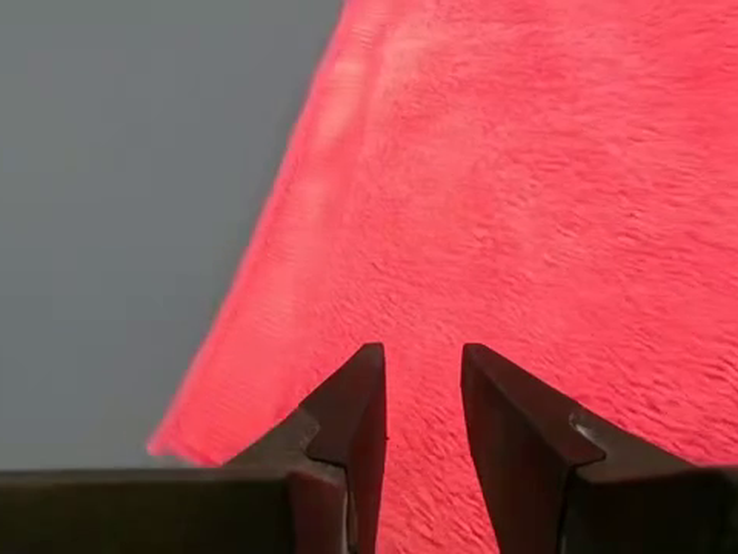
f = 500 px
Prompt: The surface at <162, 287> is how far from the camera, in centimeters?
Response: 16.8 centimeters

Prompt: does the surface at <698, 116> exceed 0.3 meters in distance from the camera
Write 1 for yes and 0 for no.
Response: 0

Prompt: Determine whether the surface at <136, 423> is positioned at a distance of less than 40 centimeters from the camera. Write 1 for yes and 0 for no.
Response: 1

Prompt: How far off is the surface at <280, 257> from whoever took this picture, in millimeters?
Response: 161 millimeters

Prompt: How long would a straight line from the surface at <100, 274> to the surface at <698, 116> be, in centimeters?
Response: 19.9 centimeters

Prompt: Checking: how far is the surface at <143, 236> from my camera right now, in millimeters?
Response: 176 millimeters

